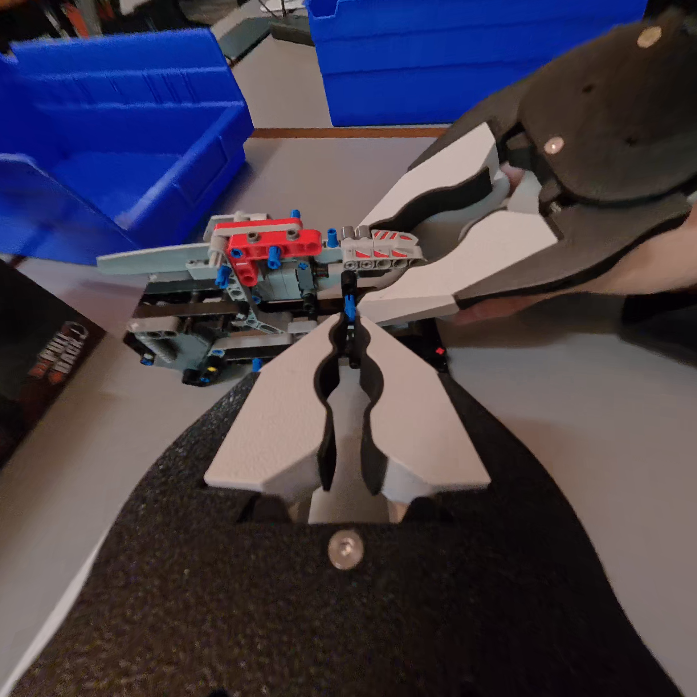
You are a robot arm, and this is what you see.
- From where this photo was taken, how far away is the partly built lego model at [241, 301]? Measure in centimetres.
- roughly 14.4 cm
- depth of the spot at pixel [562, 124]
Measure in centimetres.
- roughly 11.1 cm
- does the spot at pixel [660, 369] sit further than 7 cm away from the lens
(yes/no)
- yes
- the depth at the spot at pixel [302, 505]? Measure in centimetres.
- roughly 14.5 cm
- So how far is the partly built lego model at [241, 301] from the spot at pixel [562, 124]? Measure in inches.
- roughly 5.9 in
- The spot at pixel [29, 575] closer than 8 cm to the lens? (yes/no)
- no
